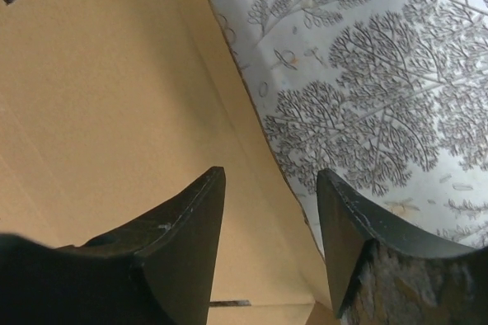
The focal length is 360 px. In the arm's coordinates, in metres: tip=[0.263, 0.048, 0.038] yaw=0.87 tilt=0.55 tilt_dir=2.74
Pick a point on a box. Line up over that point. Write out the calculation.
Box: pixel (85, 105)
Going straight down, the gripper lands at: (283, 142)
Error right in the image ≈ -0.109 m
Error up in the image ≈ 0.016 m
Image right, in the arm's axes = (cos(yaw), sin(yaw)) = (cos(0.87), sin(0.87)) = (0.645, 0.764)
Image up, in the arm's axes = (-sin(yaw), cos(yaw)) = (-0.764, 0.645)
Move = error right × image right + error up × image up = -0.109 × (0.645, 0.764) + 0.016 × (-0.764, 0.645) = (-0.083, -0.073) m
Goal = tip + move = (0.263, 0.048) + (-0.083, -0.073) = (0.180, -0.025) m
Length of the move = √((-0.083)² + (-0.073)²) = 0.111 m
Lined up to begin with (within 0.02 m)? 0.111 ≥ 0.02, so no
